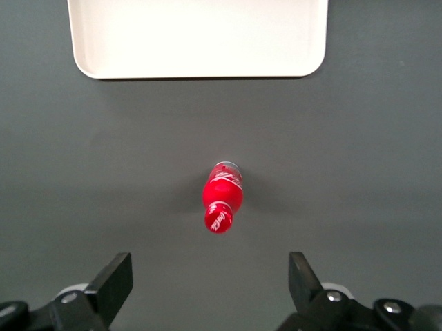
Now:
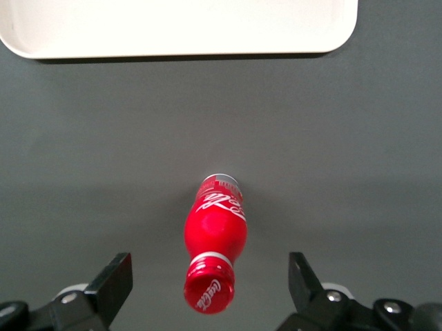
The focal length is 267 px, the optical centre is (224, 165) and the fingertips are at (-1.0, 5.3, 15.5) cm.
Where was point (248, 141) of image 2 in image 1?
[247, 139]
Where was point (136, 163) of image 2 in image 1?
[165, 152]
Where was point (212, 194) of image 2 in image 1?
[220, 173]
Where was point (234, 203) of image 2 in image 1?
[235, 179]
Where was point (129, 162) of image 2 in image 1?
[160, 151]
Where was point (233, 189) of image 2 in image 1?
[235, 171]
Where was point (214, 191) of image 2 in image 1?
[222, 171]
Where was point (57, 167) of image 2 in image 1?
[109, 154]
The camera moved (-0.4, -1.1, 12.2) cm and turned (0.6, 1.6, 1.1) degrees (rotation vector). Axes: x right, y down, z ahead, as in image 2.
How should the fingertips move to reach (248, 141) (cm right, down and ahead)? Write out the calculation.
Match in image 1: (247, 139)
Lens distortion: small
With the camera's turn undone = (247, 139) rotated by (-0.6, -1.6, -1.1) degrees = (239, 142)
Disparity in x = 239 − 248 = -9 px, too small to triangulate
Estimated depth ≈ 31.3 cm
Right of the camera = (x − centre x) × depth / focal length = (248 − 224) × 31.3 / 267 = 2.8 cm
Down from the camera = (y − centre y) × depth / focal length = (141 − 165) × 31.3 / 267 = -2.8 cm
From the fingertips = (right, down, depth) − fingertips = (2.8, -2.8, 31.3) − (-1.0, 5.3, 15.5) = (3.8, -8.1, 15.8) cm
Between the fingers? no
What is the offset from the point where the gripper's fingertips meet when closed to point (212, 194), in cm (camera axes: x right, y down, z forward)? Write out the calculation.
Match in image 1: (220, 173)
Lens distortion: small
With the camera's turn undone = (220, 173) rotated by (-0.6, -1.6, -1.1) degrees = (213, 176)
Disparity in y = 176 − 194 = -18 px
Pixels from centre = 176 − 165 = 11 px
Depth = (focal length × move down − pixels from centre × move ahead) / disparity = (267 × (-1.1) − 11 × 12.2) / (-18) = (-293.7 − 134.2) / (-18) = -427.9 / (-18) = 23.8 cm
Right of the camera = (x − centre x) × depth / focal length = (212 − 224) × 23.8 / 267 = -1.1 cm
Down from the camera = (y − centre y) × depth / focal length = (194 − 165) × 23.8 / 267 = 2.6 cm
From the fingertips = (right, down, depth) − fingertips = (-1.1, 2.6, 23.8) − (-1.0, 5.3, 15.5) = (-0.1, -2.7, 8.3) cm
Between the fingers? no
